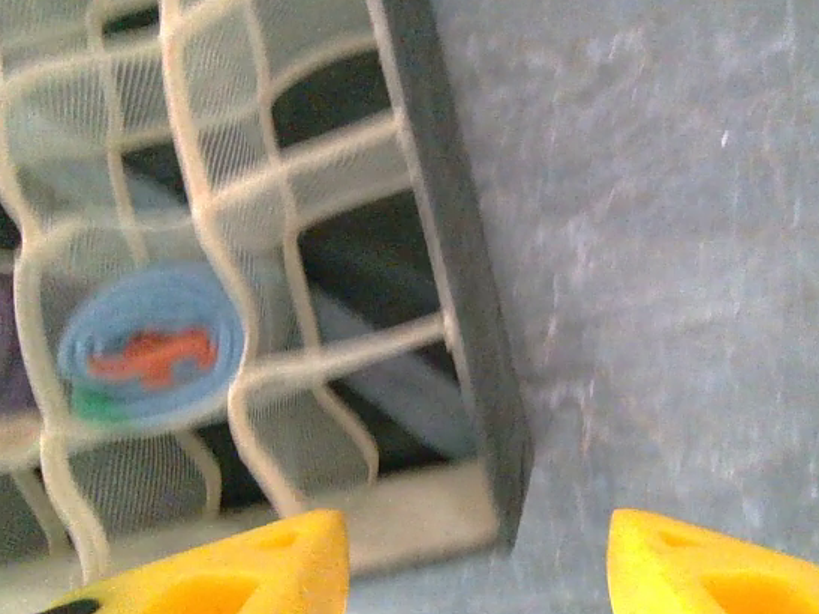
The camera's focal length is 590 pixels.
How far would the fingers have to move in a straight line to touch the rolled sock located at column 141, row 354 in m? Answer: About 0.153 metres.
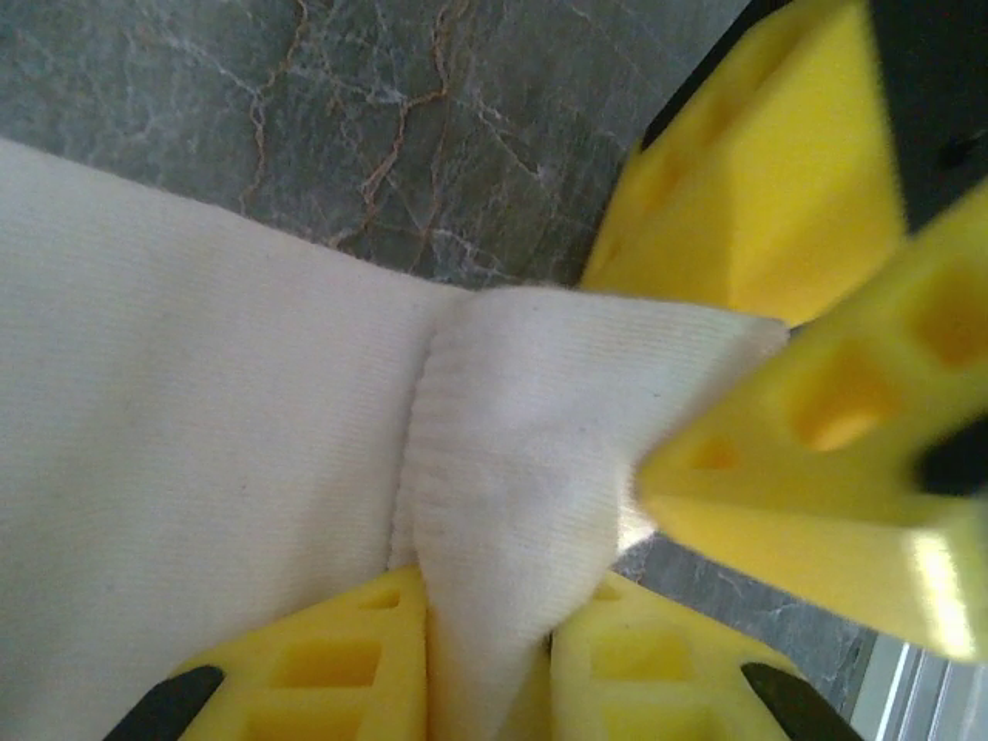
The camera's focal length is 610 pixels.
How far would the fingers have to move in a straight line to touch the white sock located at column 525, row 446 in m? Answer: About 0.032 metres.
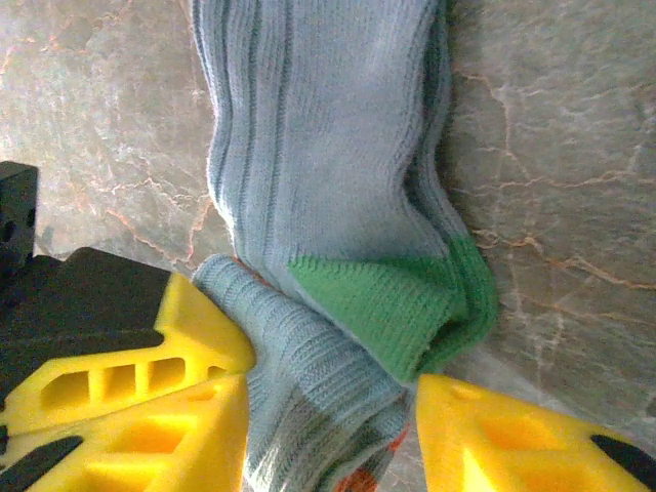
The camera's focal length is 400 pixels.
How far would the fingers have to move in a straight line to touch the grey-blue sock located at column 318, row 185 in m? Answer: About 0.055 metres.
